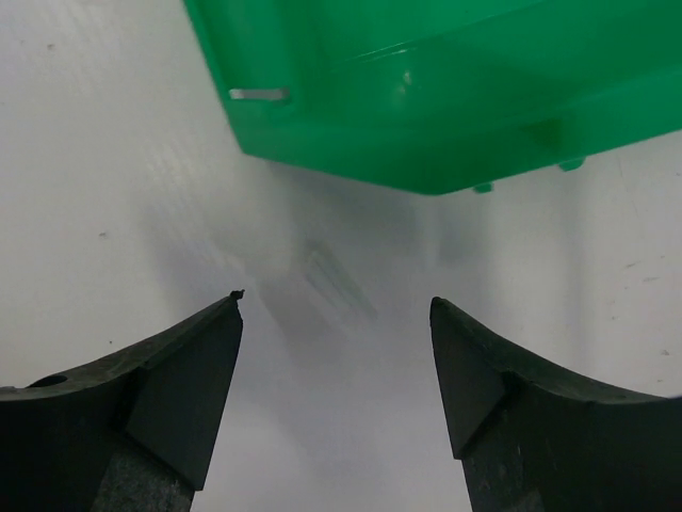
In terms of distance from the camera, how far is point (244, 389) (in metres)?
0.192

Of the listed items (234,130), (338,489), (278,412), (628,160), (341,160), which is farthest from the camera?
(338,489)

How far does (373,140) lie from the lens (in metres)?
0.069

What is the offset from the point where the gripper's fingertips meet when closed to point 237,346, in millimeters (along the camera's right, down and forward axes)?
(-33, 13, -5)

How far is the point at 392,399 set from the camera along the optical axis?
203 millimetres

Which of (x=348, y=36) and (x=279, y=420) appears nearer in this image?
(x=348, y=36)

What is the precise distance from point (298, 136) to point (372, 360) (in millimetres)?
129

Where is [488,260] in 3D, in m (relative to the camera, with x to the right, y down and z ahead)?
(0.054, 0.003, 0.165)

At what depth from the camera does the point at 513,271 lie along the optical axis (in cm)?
16.8

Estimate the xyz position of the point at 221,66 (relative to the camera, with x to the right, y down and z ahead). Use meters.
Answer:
(-0.028, -0.041, 0.091)

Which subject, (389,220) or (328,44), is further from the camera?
(389,220)

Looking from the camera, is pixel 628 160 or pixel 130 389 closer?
pixel 130 389

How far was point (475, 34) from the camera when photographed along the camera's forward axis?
112 millimetres

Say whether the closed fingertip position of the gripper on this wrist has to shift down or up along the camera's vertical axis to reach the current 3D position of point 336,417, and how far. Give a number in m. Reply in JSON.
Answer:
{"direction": "down", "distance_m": 0.062}

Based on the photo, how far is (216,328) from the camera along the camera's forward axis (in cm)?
12.3

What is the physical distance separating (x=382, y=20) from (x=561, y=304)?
5.35 inches

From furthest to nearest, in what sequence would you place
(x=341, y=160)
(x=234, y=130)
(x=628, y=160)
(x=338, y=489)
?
(x=338, y=489) > (x=628, y=160) > (x=234, y=130) > (x=341, y=160)

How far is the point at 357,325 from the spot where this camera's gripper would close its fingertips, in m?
0.032

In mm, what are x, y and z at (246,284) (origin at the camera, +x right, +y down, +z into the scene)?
(-40, 12, 162)

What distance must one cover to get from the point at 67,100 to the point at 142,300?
0.075m

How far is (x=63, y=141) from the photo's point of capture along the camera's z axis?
13.0 cm

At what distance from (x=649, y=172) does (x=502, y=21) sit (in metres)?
0.084

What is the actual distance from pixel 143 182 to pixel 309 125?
0.277 ft

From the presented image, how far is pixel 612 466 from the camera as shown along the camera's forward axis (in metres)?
0.051

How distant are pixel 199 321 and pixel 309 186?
0.058 m

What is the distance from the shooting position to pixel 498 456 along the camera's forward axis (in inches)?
3.18

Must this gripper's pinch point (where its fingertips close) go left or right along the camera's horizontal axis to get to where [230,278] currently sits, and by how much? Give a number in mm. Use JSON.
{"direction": "left", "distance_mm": 40}
